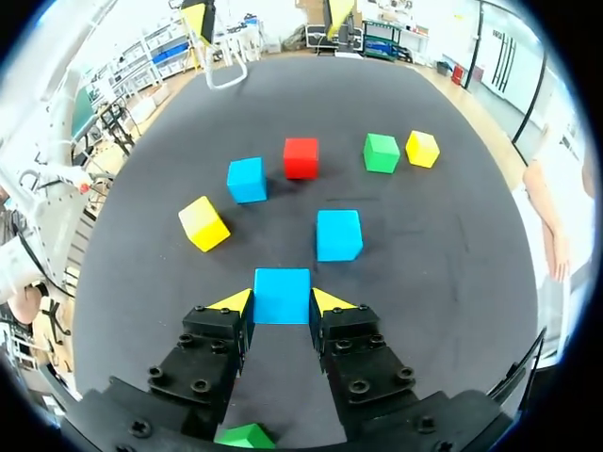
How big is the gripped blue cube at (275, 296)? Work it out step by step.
True size ~ 2.7 cm
Opposite edges: (254, 296), (309, 296)
Size in pixels = 309 - 254 = 55 px
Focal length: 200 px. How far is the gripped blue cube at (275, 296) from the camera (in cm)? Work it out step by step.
Depth = focal length * true size / size in pixels = 200 * 2.7 / 55 = 9.8 cm
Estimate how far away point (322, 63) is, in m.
0.375
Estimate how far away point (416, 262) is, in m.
0.145
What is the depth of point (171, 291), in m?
0.151
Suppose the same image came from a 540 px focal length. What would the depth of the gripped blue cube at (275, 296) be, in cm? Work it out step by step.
Depth = focal length * true size / size in pixels = 540 * 2.7 / 55 = 26.5 cm
